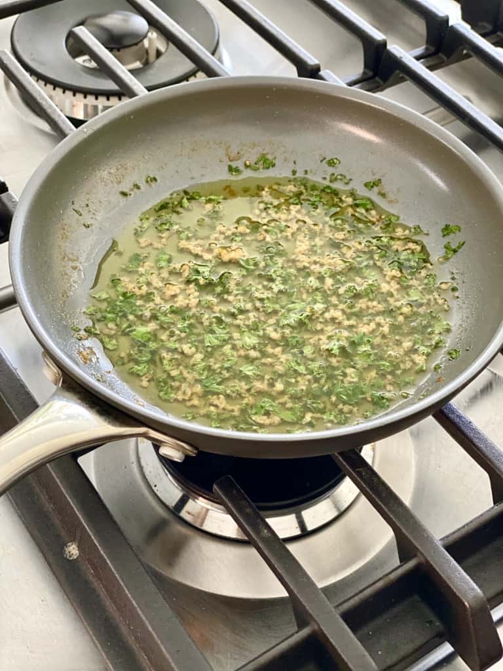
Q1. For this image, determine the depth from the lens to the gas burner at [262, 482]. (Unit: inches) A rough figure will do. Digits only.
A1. 29

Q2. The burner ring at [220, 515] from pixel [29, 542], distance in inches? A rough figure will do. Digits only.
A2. 4

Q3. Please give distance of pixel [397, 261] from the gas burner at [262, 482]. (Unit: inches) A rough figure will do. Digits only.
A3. 8

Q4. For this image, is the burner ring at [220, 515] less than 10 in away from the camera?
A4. no

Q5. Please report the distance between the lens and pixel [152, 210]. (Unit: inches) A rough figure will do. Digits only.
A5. 36

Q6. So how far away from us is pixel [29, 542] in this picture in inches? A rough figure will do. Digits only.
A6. 29

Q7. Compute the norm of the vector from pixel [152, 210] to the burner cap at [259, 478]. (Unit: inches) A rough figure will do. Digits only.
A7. 10

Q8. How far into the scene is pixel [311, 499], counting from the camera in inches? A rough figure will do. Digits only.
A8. 30

